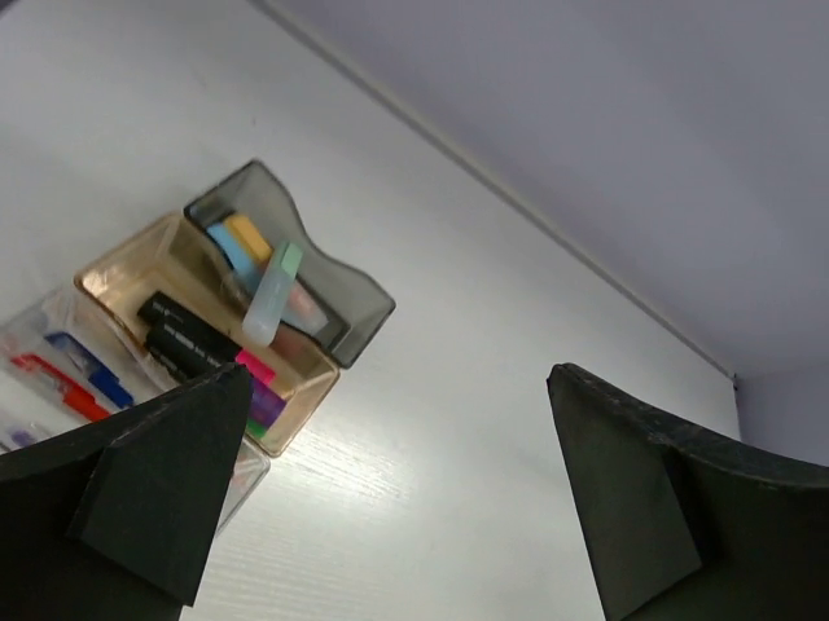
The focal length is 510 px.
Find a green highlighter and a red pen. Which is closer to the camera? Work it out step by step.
Green highlighter: at (266, 309), depth ≈ 34.7 cm
Red pen: at (75, 397), depth ≈ 31.0 cm
Depths: 31.0 < 34.7
Closer: red pen
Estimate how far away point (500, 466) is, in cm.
52.0
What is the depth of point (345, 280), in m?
0.421
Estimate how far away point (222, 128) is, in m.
0.447
